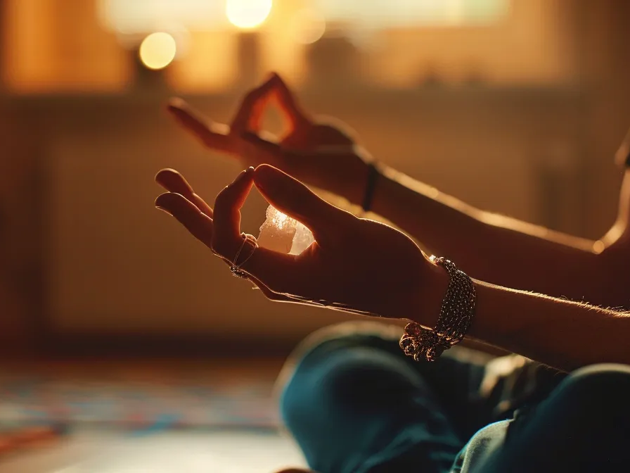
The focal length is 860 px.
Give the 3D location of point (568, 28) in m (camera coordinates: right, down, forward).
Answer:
(0.77, -0.63, 2.56)

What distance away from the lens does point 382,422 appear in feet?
2.36

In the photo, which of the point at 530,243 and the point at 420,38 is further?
the point at 420,38

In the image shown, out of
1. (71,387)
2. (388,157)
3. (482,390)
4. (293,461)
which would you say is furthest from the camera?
(388,157)

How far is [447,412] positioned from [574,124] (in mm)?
1876

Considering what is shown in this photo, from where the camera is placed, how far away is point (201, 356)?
2492mm

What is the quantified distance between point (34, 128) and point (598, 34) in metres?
1.75

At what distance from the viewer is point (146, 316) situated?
2.57 m

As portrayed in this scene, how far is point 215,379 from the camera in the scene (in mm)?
1991

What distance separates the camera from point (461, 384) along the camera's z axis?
32.3 inches

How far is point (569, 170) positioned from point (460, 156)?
35cm

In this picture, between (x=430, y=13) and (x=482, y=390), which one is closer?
(x=482, y=390)

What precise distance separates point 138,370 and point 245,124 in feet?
4.73

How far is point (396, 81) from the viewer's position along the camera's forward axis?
2634mm

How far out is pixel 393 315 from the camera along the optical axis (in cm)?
49

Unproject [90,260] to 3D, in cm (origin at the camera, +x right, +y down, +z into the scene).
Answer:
(-66, 7, 257)

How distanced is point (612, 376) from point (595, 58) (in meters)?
2.22

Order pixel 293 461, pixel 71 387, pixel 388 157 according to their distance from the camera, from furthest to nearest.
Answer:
pixel 388 157
pixel 71 387
pixel 293 461

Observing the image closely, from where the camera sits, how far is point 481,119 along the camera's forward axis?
8.34 feet

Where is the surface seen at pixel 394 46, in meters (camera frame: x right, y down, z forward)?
(0.25, -0.60, 2.73)

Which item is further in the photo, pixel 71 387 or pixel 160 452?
pixel 71 387

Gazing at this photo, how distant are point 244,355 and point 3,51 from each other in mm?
1240

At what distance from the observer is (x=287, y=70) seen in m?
2.71
